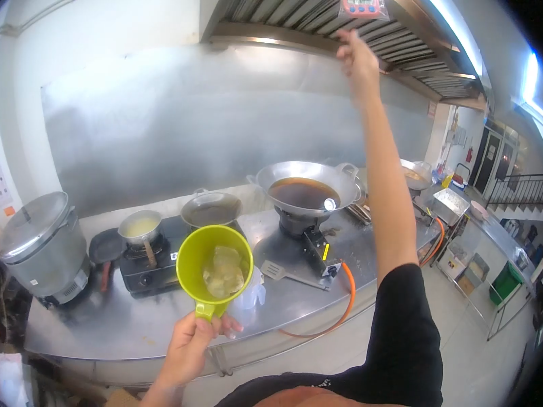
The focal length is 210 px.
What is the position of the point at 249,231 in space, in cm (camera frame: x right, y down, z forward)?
(-11.9, 15.5, 112.5)

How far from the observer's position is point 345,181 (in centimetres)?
111.4

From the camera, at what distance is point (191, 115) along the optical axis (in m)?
1.035

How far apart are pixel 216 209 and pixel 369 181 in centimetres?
75.5

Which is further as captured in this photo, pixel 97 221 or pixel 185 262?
pixel 97 221

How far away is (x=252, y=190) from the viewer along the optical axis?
1501 mm

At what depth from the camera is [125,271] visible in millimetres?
689

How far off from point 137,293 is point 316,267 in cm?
81.2

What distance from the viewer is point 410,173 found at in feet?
4.887

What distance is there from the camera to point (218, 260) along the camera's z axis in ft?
0.795

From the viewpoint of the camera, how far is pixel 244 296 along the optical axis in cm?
71.6

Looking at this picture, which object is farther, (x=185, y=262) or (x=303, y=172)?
(x=303, y=172)

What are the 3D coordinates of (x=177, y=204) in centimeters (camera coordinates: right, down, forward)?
(-61.6, 0.3, 128.2)

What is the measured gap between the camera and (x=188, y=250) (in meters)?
0.218

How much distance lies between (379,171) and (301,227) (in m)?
0.810

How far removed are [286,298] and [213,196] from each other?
61.4 centimetres

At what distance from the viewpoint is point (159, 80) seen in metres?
0.816

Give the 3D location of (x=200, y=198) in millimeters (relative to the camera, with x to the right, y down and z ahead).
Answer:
(-359, -29, 1024)

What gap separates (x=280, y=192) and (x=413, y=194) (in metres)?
1.111

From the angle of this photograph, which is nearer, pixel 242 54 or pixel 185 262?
pixel 185 262

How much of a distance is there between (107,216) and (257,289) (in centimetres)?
112.0
